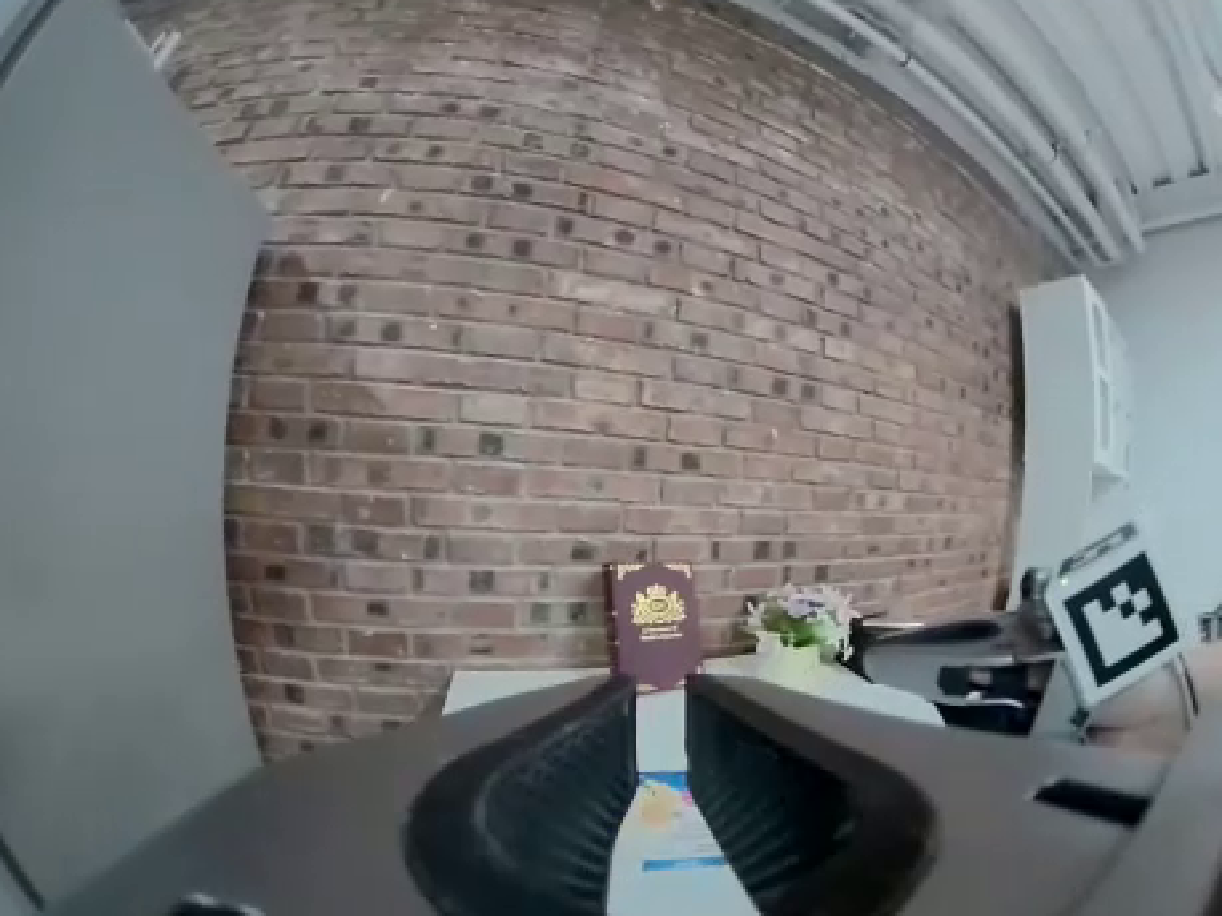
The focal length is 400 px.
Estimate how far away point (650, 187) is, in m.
0.71
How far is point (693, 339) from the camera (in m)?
0.75
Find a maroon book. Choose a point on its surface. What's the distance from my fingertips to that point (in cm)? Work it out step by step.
Where the fingertips would meet: pixel (677, 653), depth ≈ 11.0 cm
Maroon book: pixel (653, 597), depth ≈ 66.8 cm
Forward = object depth - fingertip depth = 66.8 - 11.0 = 55.8 cm
Right of the fingertips ≈ -0.2 cm
Down from the fingertips ≈ 16.8 cm
Distance = sqrt(forward^2 + right^2 + down^2) = sqrt(55.8^2 + (-0.2)^2 + 16.8^2) = 58.3 cm
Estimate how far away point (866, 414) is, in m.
0.91
